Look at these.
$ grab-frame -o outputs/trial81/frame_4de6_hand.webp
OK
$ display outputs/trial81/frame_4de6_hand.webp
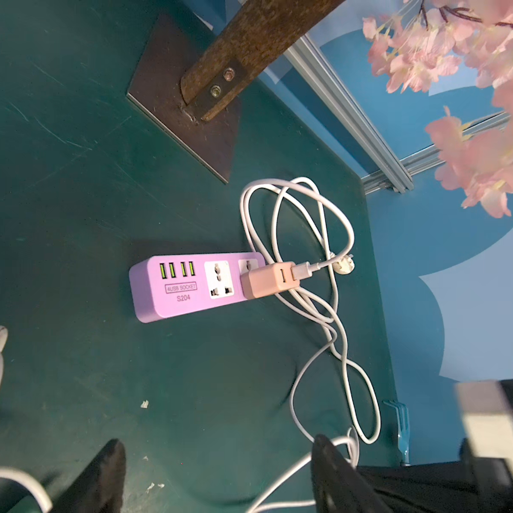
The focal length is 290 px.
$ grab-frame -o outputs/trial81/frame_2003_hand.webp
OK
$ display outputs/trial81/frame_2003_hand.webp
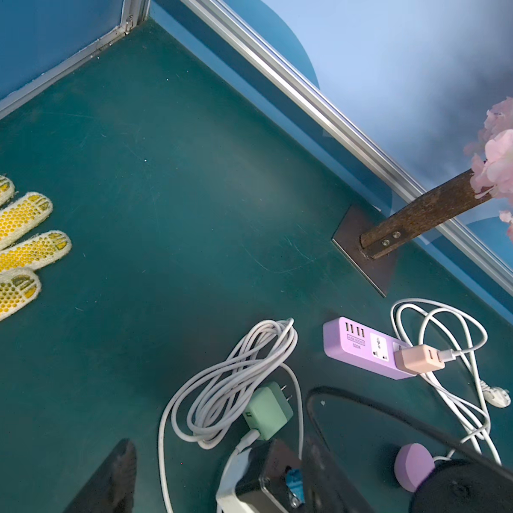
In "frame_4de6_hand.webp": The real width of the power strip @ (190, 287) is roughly 47 mm.
